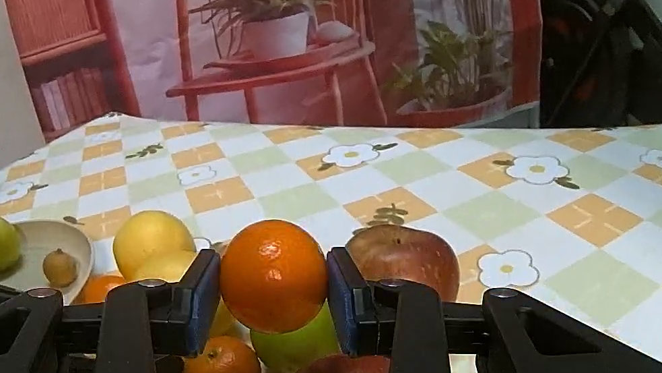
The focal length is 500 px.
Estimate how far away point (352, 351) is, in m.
0.099
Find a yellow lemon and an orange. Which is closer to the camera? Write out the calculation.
Yellow lemon: at (152, 232), depth ≈ 31.6 cm
Orange: at (271, 266), depth ≈ 13.2 cm
Compare the depths: 13.2 < 31.6
Closer: orange
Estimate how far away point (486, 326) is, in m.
0.084
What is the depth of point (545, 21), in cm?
124.2
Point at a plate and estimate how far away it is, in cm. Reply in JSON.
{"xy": [40, 235], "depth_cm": 39.7}
